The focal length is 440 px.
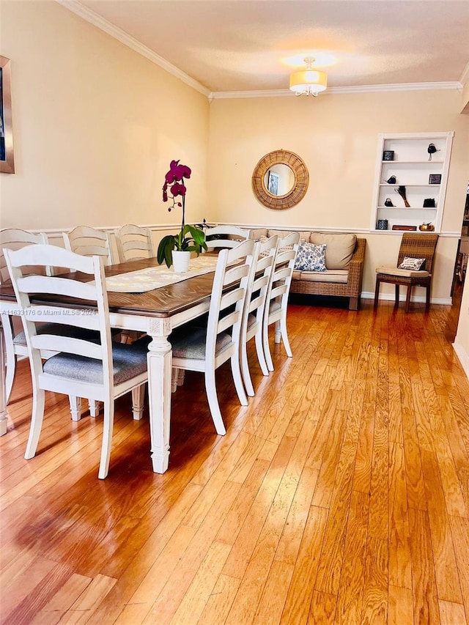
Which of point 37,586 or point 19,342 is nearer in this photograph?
point 37,586

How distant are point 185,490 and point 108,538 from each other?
15.1 inches

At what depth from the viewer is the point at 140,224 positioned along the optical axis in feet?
15.7

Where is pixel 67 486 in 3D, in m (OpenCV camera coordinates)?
(-0.70, 0.73, 1.86)

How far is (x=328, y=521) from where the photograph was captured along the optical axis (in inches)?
67.9

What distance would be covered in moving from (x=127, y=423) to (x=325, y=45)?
3764mm

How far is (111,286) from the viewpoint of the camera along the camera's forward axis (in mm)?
2338

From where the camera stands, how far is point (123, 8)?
3.49m

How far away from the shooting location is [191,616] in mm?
1297

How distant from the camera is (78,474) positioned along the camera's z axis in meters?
1.95

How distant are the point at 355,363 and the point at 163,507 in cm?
217

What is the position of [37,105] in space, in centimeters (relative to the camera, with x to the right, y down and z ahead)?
(-143, -151, 324)

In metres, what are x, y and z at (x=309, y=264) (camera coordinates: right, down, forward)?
(0.93, -0.60, 5.50)

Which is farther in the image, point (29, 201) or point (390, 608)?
point (29, 201)

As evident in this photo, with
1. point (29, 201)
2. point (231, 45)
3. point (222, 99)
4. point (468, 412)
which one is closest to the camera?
point (468, 412)

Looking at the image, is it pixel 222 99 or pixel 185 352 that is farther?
pixel 222 99

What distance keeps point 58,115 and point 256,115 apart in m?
3.30

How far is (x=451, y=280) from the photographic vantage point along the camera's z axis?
5664 mm

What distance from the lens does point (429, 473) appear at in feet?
6.73

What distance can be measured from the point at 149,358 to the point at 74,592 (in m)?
0.85

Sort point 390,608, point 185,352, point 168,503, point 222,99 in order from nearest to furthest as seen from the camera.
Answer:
1. point 390,608
2. point 168,503
3. point 185,352
4. point 222,99

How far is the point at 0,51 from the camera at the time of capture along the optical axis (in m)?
2.91

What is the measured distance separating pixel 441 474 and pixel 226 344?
1220mm
